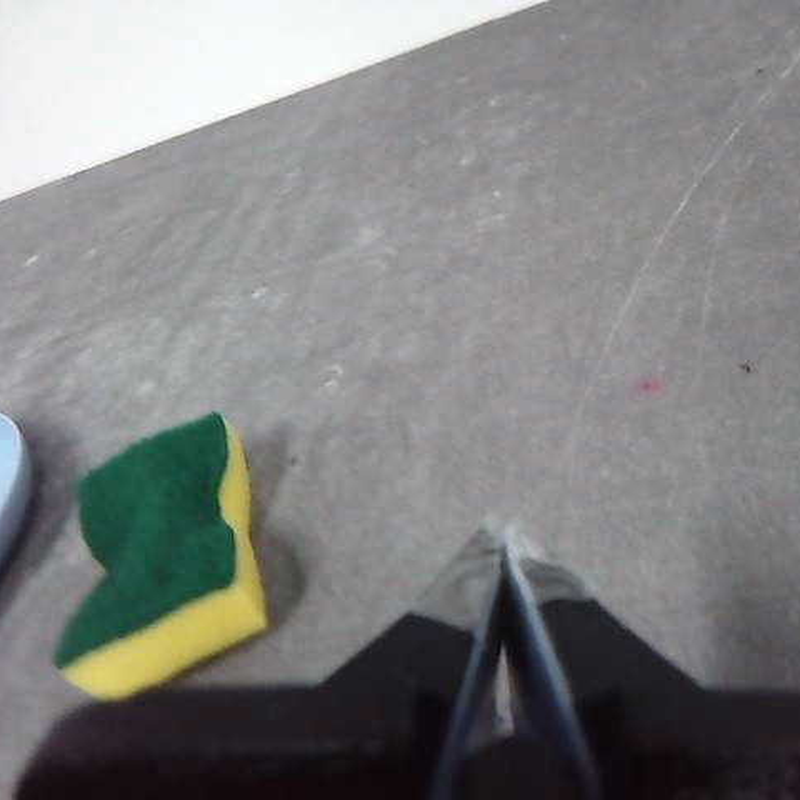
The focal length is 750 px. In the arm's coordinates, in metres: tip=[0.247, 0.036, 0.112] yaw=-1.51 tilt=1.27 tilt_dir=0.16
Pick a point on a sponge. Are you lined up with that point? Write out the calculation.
Sponge: at (167, 550)
Where the gripper would land if lowered vertically: (619, 789)
Error right in the picture ≈ -0.146 m
Error up in the picture ≈ 0.085 m
Picture right, in the arm's axes = (cos(yaw), sin(yaw)) = (cos(-1.51), sin(-1.51)) = (0.061, -0.998)
Picture up, in the arm's axes = (-sin(yaw), cos(yaw)) = (0.998, 0.061)
Move = error right × picture right + error up × picture up = -0.146 × (0.061, -0.998) + 0.085 × (0.998, 0.061) = (0.076, 0.151) m
New position = tip + move = (0.247, 0.036) + (0.076, 0.151) = (0.323, 0.187) m
Length of the move = √(0.076² + 0.151²) = 0.169 m
Lined up (within 0.02 m)? 0.169 ≥ 0.02, so no
